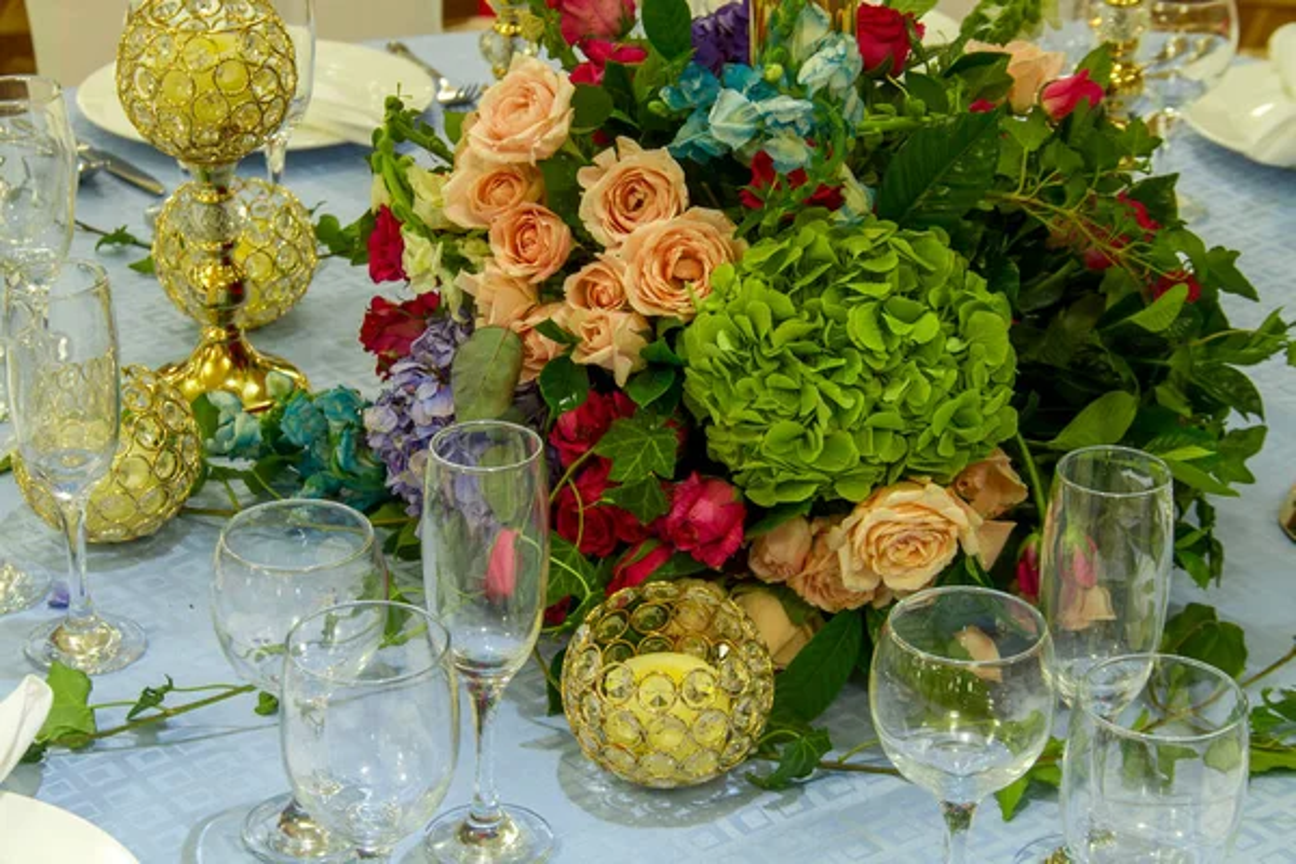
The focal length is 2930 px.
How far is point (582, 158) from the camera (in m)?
1.60
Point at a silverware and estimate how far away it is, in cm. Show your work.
Location: (441, 83)
Edge pixels: (387, 44), (471, 102)
Size in pixels = sqrt((471 - 387)^2 + (102 - 44)^2) = 102 px
Physical size ≈ 7.9 cm
Distance = focal length * physical size / size in pixels = 2930 * 7.9 / 102 = 226.9 cm
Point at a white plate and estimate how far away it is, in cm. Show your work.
Location: (331, 85)
Edge pixels: (81, 106), (435, 85)
Size in pixels = sqrt((435 - 81)^2 + (106 - 85)^2) = 355 px
Physical size ≈ 26.7 cm
Distance = focal length * physical size / size in pixels = 2930 * 26.7 / 355 = 220.4 cm
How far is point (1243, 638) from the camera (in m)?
1.60
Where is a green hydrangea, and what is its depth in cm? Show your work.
Location: (849, 361)
Edge pixels: (685, 379), (1009, 348)
Size in pixels = sqrt((1009 - 685)^2 + (379 - 348)^2) = 325 px
Physical size ≈ 16.8 cm
Distance = focal length * physical size / size in pixels = 2930 * 16.8 / 325 = 151.5 cm
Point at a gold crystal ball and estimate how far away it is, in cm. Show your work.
Location: (668, 683)
Edge pixels: (562, 696), (772, 672)
Size in pixels = sqrt((772 - 562)^2 + (696 - 672)^2) = 211 px
Physical size ≈ 10.6 cm
Distance = focal length * physical size / size in pixels = 2930 * 10.6 / 211 = 147.2 cm
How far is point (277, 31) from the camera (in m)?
1.79
